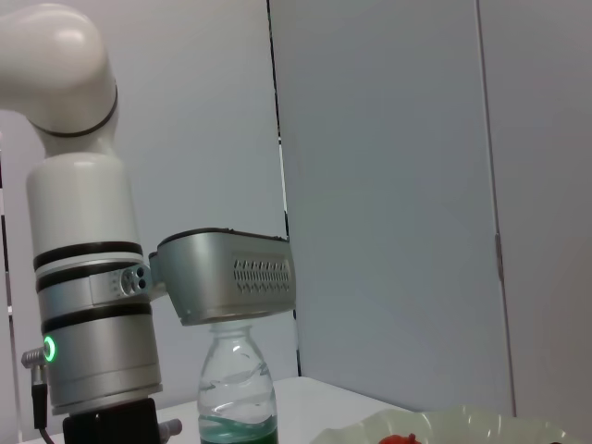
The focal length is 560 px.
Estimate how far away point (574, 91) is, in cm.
50.3
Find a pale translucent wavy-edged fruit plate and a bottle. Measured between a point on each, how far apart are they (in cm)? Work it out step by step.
Pale translucent wavy-edged fruit plate: pixel (465, 425), depth ≈ 50.3 cm
Bottle: pixel (237, 409), depth ≈ 41.4 cm
Offset in the image plane ≈ 19.8 cm
Depth offset = 50.3 - 41.4 = 8.9 cm
Total distance = sqrt(offset in the image plane^2 + depth offset^2) = sqrt(19.8^2 + 8.9^2) = 21.7 cm
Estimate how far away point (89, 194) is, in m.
0.299
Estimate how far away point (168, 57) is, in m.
0.839
